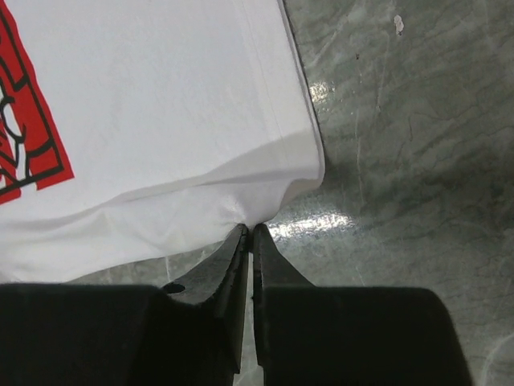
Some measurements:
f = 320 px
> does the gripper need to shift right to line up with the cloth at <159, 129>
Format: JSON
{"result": false}
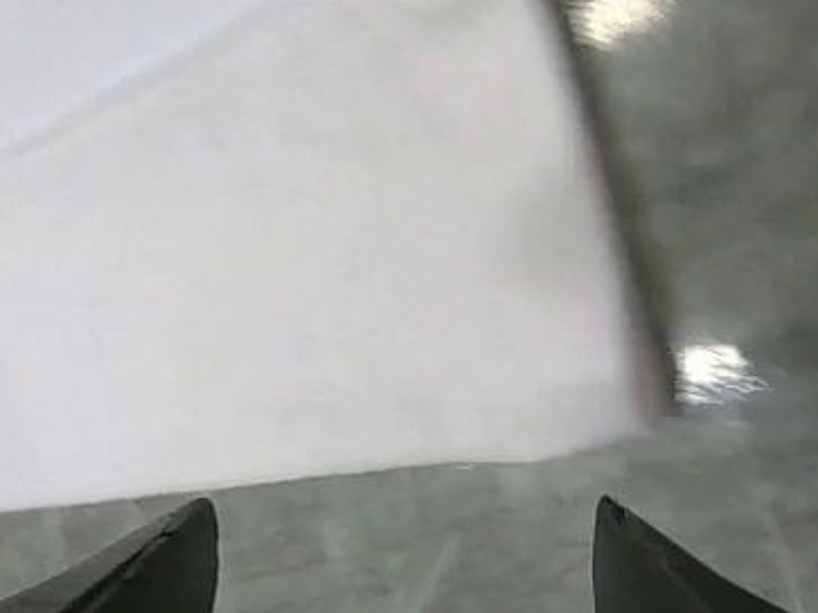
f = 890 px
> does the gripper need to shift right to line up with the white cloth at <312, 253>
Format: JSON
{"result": false}
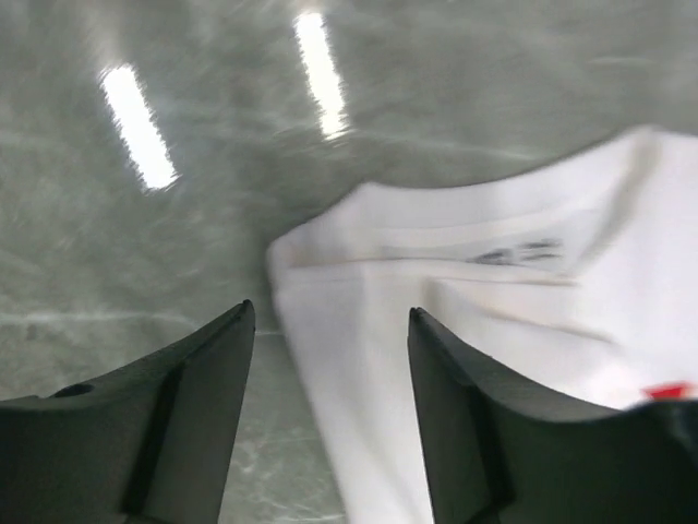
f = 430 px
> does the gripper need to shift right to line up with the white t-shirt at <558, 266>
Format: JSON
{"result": true}
